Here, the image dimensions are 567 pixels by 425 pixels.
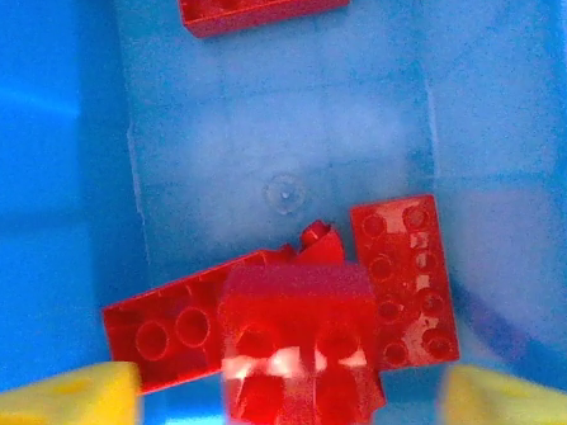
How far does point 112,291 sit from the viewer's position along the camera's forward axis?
0.185m

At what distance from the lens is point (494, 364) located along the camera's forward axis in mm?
150

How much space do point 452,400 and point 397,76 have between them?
0.140m

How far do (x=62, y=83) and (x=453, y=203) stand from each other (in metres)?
0.140

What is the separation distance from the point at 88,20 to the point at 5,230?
0.091 m

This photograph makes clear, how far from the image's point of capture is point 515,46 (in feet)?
0.383

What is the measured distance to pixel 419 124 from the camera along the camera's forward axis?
0.201 m

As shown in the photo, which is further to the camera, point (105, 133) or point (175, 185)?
point (175, 185)

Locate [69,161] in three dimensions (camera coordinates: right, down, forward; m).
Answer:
(-0.071, -0.017, 0.164)

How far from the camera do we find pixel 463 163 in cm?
16.5

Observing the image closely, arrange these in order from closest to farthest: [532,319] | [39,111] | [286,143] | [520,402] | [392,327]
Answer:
[520,402]
[532,319]
[39,111]
[392,327]
[286,143]

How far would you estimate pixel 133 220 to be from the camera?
209mm

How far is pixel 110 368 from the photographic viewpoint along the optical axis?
0.087 m

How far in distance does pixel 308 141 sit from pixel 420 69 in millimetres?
53

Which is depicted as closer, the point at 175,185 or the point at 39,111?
the point at 39,111

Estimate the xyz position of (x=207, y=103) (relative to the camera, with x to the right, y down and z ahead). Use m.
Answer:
(-0.032, -0.046, 0.209)

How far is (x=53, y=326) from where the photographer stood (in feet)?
0.487
